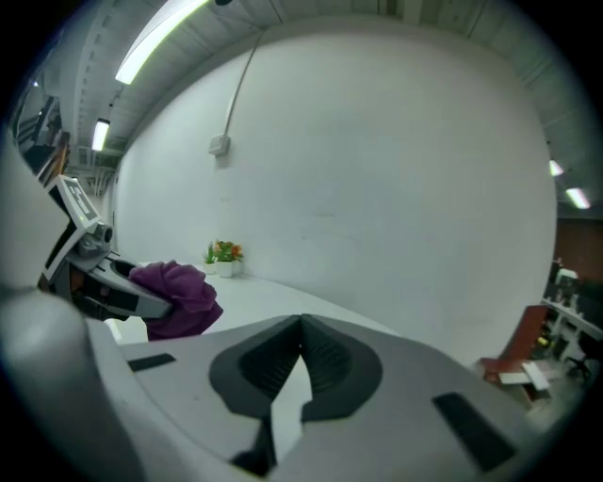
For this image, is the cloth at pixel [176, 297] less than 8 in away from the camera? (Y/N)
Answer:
Y
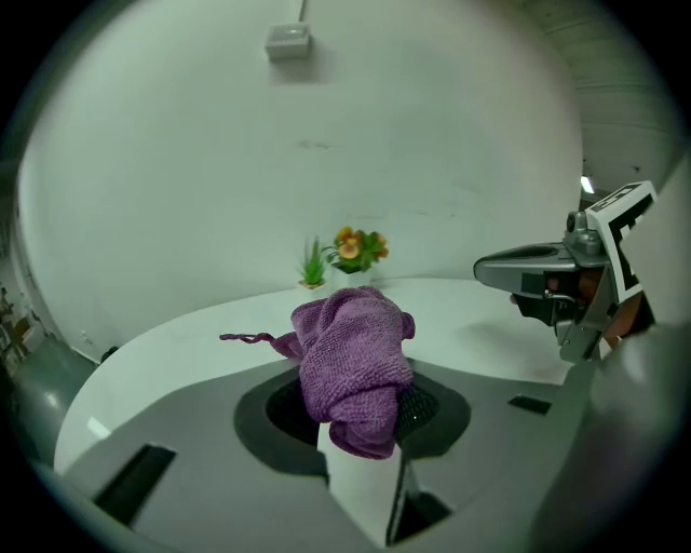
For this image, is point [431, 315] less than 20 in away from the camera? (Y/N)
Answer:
Y
